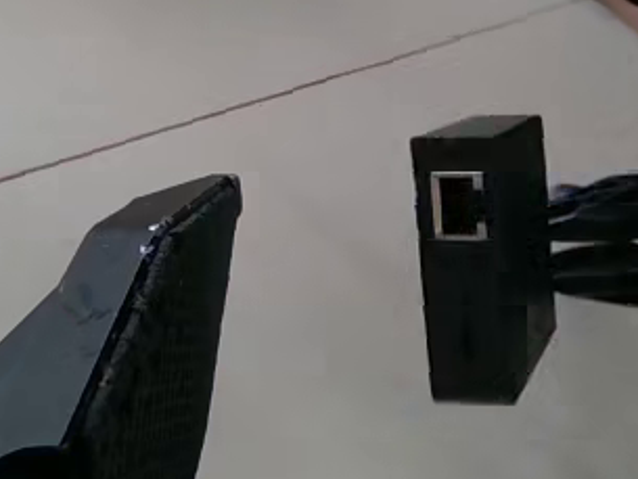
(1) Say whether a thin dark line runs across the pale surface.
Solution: Yes, it does.
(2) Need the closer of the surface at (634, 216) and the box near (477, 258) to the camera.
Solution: box near (477, 258)
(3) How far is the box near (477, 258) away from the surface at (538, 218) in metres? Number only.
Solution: 0.025
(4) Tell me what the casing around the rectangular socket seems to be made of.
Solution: Black plastic
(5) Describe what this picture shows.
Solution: A dark gripper finger on the left points toward a black box-shaped device with a rectangular port and dark cables on its right, above a pale surface crossed by a thin dark line.
